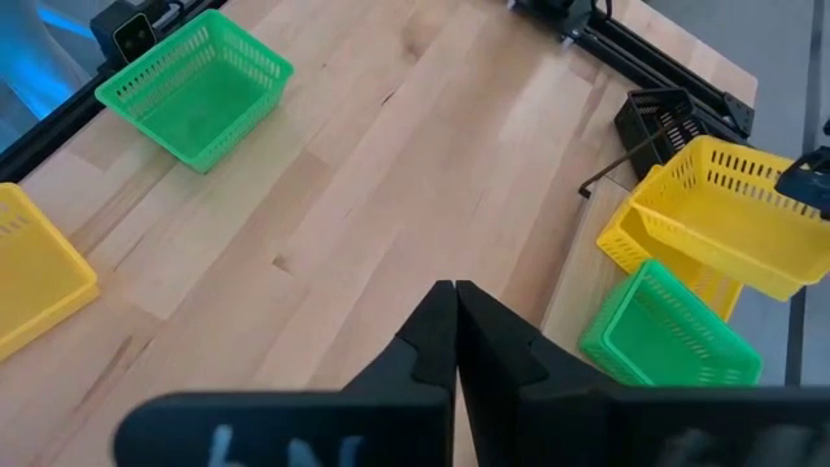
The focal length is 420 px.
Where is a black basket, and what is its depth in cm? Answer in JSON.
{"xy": [652, 109], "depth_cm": 62.9}
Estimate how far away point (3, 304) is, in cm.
35.6
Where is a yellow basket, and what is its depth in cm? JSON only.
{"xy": [713, 209], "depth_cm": 48.8}
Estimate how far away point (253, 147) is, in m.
0.469
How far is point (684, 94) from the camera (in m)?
0.624
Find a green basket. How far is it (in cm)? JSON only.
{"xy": [197, 91], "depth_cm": 47.1}
